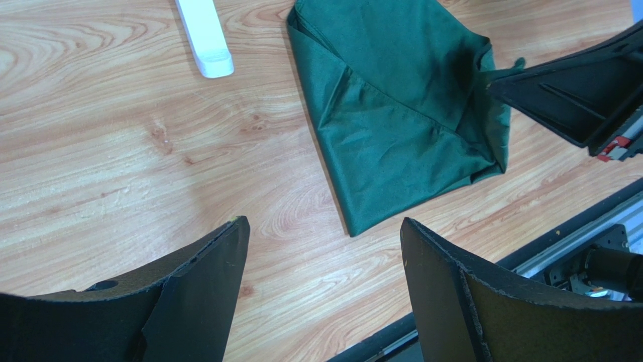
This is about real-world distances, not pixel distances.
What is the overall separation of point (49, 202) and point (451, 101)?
0.438 meters

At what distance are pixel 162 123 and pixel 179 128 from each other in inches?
0.60

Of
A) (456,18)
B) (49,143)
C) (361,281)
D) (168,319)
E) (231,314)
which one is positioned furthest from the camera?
(456,18)

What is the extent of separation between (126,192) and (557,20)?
2.050 ft

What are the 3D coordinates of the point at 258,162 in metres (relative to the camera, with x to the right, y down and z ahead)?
(-0.069, -0.022, 0.334)

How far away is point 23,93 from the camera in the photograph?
0.861ft

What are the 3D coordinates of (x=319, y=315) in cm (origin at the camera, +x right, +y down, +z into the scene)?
(-0.8, 14.7, 36.4)

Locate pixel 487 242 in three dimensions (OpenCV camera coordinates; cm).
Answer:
(22.4, 8.2, 45.3)

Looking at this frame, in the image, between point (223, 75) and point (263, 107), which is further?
point (263, 107)

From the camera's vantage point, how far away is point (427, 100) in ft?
1.332

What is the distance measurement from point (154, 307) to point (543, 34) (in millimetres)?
604

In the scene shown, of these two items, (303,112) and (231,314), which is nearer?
(231,314)

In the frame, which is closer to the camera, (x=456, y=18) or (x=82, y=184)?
(x=82, y=184)

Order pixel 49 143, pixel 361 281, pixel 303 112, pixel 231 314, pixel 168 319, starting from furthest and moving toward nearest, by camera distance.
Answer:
1. pixel 361 281
2. pixel 303 112
3. pixel 49 143
4. pixel 231 314
5. pixel 168 319

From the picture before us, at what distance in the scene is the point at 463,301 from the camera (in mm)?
81

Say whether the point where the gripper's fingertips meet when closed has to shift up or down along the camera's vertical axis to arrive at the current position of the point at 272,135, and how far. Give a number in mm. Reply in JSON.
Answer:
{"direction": "up", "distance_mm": 69}

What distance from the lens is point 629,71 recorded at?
0.207m

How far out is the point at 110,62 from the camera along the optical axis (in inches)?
11.17

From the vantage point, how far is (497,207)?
458 millimetres

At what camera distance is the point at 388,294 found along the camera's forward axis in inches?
15.60

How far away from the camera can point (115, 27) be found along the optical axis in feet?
0.933

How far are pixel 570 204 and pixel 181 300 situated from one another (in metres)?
0.611

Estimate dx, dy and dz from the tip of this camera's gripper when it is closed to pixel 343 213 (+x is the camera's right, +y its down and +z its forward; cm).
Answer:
(2.1, 1.4, 22.0)

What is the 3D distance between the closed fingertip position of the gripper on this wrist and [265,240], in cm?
20.3

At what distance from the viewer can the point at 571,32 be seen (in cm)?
50.5

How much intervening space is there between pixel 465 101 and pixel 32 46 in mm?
454

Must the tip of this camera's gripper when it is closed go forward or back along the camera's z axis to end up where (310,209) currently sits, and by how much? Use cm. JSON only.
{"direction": "forward", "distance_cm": 20.6}
